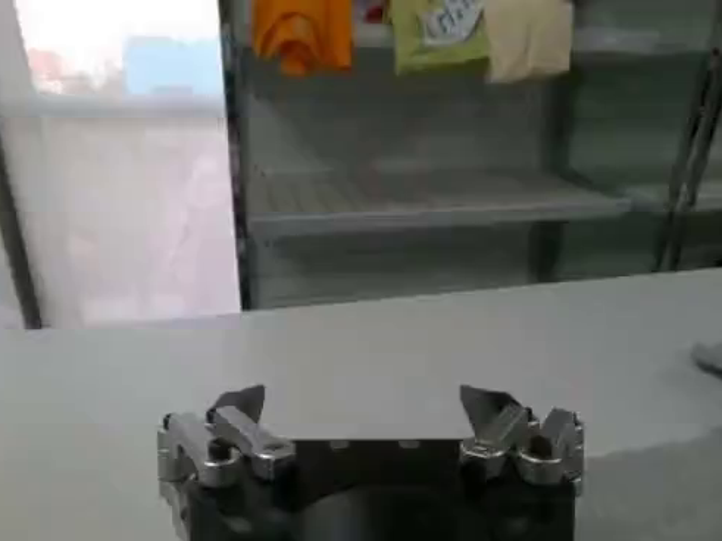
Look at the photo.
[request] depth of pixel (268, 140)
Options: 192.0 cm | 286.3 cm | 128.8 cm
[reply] 128.8 cm
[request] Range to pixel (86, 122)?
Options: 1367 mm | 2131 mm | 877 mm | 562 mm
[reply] 1367 mm
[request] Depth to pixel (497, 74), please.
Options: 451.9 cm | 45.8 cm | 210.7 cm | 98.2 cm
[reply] 98.2 cm
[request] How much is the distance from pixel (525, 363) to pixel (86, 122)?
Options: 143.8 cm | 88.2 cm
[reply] 143.8 cm
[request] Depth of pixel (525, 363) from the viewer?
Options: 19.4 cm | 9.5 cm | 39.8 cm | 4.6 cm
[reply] 39.8 cm
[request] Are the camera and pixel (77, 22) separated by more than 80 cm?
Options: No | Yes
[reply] Yes
